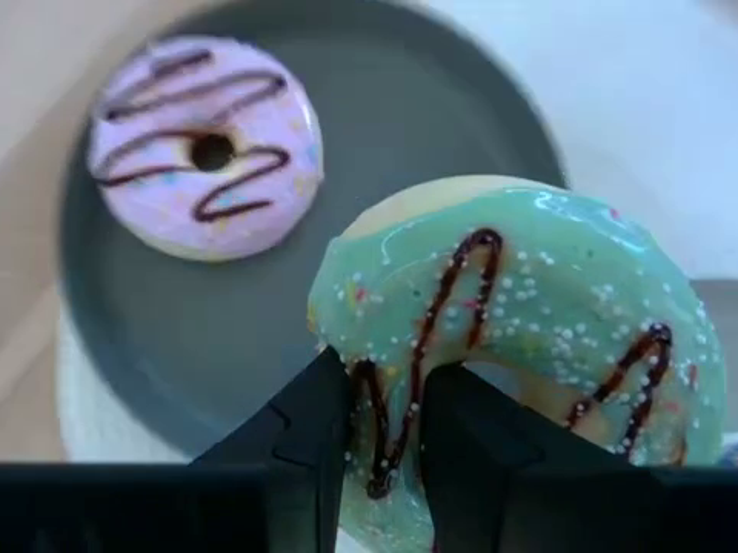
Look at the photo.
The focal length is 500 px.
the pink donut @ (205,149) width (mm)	79
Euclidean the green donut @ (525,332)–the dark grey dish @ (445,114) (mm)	153
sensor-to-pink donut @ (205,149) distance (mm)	179
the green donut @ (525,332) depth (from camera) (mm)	80
